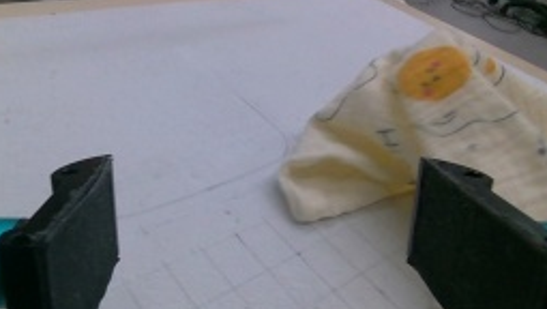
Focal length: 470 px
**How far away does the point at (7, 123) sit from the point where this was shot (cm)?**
That's 24.4cm.

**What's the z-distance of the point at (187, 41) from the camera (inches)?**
Looks like 14.9in.

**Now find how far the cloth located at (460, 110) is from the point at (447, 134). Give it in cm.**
1.4cm

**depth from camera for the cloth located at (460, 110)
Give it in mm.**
It's 247mm away.

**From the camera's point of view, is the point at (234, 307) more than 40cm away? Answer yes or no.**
no

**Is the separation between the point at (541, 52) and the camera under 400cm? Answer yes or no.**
yes

